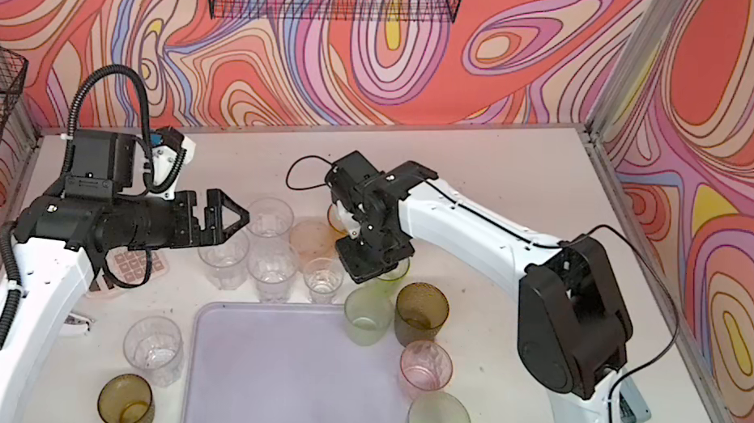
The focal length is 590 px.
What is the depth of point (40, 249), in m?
0.53
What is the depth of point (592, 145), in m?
1.25
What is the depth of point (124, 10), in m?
1.06
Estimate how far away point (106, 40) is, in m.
1.10
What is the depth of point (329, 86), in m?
1.20
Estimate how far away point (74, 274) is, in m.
0.52
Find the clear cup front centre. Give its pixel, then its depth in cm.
(272, 264), 100.5 cm
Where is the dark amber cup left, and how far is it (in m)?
(126, 403), 0.857 m
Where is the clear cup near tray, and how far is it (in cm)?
(154, 344), 91.6 cm
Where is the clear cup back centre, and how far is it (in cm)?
(270, 218), 104.8 cm
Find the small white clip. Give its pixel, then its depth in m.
(78, 326), 0.936 m
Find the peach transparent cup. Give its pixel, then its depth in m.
(309, 238), 1.006 m
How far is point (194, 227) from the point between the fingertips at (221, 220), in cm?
10.1
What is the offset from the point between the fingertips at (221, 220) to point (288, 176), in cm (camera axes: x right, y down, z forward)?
8.9, -5.9, 3.4
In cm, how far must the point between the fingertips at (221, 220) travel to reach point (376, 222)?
20.7
